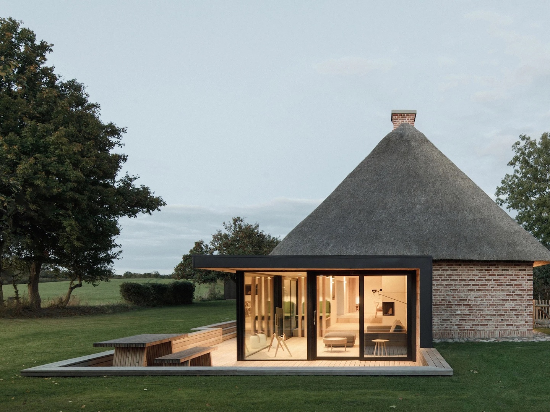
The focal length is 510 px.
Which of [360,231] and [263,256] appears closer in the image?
[263,256]

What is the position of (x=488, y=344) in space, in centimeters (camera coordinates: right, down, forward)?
(561, 366, 1338)

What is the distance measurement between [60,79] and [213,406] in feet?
77.9

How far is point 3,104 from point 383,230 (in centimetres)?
1643

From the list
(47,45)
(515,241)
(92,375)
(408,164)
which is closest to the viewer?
(92,375)

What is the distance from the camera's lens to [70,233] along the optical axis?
75.3 ft

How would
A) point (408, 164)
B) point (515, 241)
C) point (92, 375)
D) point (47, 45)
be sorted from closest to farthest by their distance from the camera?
point (92, 375)
point (515, 241)
point (408, 164)
point (47, 45)

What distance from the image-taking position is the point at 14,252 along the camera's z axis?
24.7 meters

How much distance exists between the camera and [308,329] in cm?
1118

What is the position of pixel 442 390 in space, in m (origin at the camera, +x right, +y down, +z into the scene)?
(2.58, 2.85, 7.87)

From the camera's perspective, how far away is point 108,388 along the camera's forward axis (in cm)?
828

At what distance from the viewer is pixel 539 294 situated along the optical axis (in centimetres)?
2294

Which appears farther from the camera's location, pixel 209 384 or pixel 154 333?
pixel 154 333

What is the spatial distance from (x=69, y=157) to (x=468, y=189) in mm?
16121

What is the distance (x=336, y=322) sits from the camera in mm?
11245

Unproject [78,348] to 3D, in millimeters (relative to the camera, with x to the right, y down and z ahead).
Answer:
(-5180, 3757, 13674)

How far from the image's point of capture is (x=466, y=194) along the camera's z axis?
54.3 feet

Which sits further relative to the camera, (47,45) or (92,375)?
(47,45)

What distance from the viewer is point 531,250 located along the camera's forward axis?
47.9 feet

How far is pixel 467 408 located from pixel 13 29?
2423 centimetres

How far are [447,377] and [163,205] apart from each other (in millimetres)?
22838

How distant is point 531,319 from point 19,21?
24004 millimetres

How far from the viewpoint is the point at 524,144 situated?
3584cm
